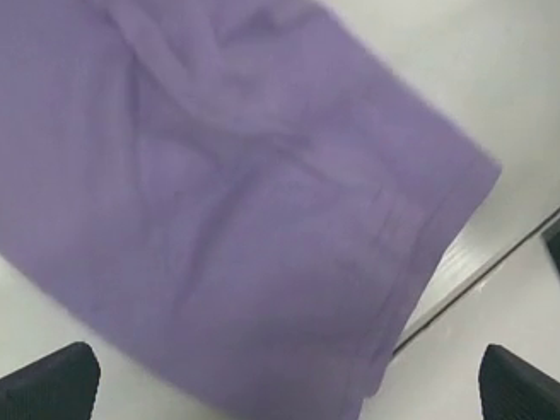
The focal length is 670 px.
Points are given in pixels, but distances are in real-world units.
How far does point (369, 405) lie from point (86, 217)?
181mm

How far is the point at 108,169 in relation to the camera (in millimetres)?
325

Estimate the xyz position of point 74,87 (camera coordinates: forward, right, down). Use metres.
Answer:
(0.322, -0.095, -0.056)

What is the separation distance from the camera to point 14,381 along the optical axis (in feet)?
0.38

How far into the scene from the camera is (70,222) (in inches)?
12.45

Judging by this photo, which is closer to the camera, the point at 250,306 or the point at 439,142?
the point at 250,306

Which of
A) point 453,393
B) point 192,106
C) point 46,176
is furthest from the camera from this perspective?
point 453,393

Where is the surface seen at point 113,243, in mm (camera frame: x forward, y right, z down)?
(322, -79, 16)

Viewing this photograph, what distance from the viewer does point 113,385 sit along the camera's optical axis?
1.037 feet

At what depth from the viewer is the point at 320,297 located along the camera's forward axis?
362 mm

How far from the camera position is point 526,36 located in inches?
17.21

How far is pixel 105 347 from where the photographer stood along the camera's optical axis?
0.31 m

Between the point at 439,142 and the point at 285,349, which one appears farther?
the point at 439,142

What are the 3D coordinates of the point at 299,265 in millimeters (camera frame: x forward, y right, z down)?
(359, 11, 30)

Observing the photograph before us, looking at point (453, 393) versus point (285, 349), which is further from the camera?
point (453, 393)

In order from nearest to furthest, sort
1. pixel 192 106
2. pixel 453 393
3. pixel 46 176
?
pixel 46 176
pixel 192 106
pixel 453 393

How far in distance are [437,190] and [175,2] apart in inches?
7.08

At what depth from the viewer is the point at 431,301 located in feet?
1.28

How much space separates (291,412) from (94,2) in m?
0.22

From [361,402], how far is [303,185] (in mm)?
124

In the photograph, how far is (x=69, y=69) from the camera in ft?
1.06

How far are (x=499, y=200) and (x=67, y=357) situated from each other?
1.108 feet

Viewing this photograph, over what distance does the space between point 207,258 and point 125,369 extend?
0.07 meters
